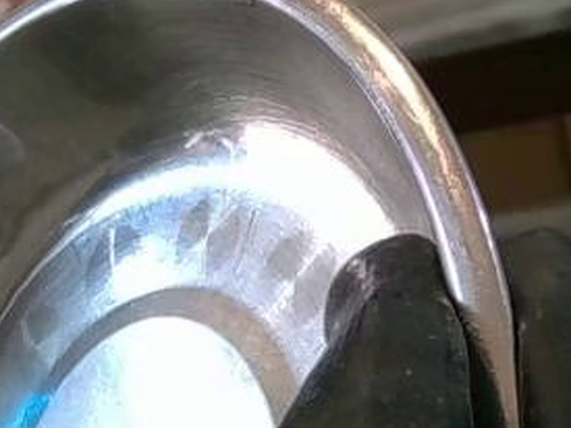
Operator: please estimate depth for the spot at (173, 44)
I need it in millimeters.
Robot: 147 millimeters
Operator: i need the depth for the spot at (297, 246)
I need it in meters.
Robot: 0.14 meters
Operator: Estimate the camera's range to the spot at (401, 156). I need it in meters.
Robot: 0.10 meters
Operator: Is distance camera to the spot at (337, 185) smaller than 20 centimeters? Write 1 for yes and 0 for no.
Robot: 1
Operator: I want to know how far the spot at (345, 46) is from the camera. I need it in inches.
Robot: 4 inches
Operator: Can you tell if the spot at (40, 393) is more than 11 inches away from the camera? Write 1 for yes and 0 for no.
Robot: 0
